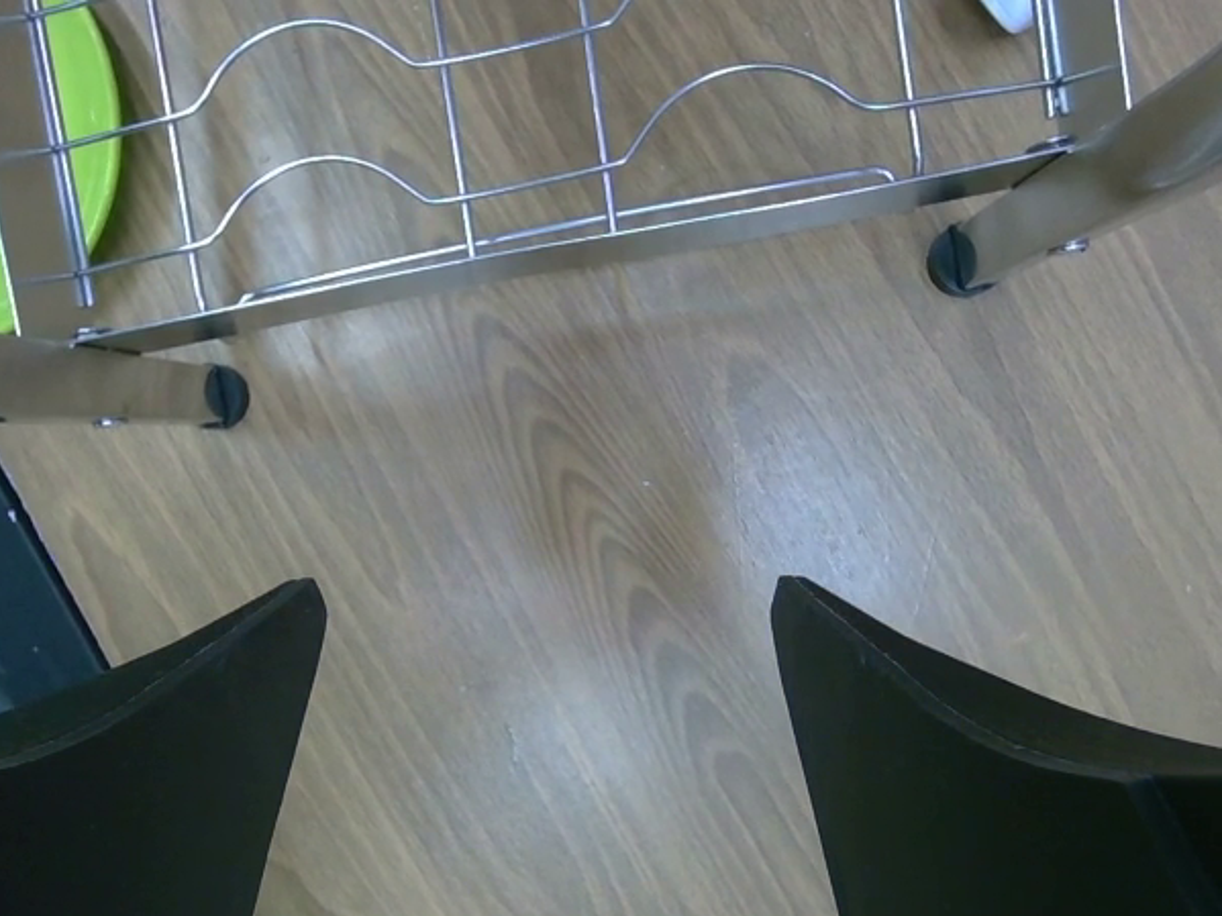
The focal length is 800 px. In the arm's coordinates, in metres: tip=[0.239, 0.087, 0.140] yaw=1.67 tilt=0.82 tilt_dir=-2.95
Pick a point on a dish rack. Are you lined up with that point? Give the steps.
Dish rack: pixel (1074, 192)
Spot straight below the gripper: (592, 528)
Error right in the picture ≈ 0.117 m
Error up in the picture ≈ 0.086 m
Picture right, in the arm's axes = (cos(yaw), sin(yaw)) = (cos(1.67), sin(1.67)) = (-0.099, 0.995)
Picture up, in the arm's axes = (-sin(yaw), cos(yaw)) = (-0.995, -0.099)
Move = error right · picture right + error up · picture up = 0.117 · (-0.099, 0.995) + 0.086 · (-0.995, -0.099) = (-0.097, 0.108) m
Target = tip + move = (0.239, 0.087) + (-0.097, 0.108) = (0.142, 0.195) m
Distance to move = √((-0.097)² + 0.108²) = 0.145 m
Lined up (within 0.02 m)? 0.145 ≥ 0.02, so no
